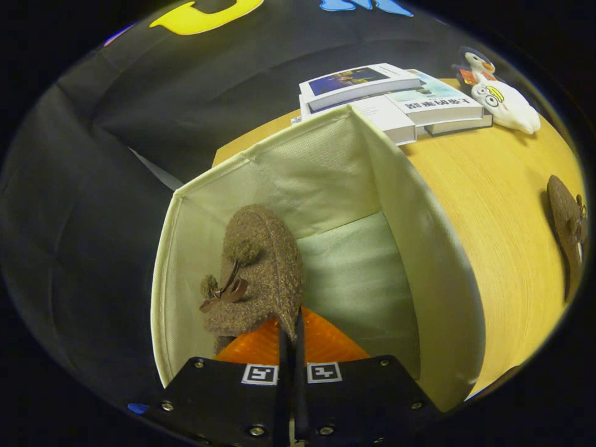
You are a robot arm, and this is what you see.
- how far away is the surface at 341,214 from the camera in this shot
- 24.1 centimeters
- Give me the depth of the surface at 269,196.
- 20.5 centimeters
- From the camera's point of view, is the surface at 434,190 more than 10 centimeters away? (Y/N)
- Y
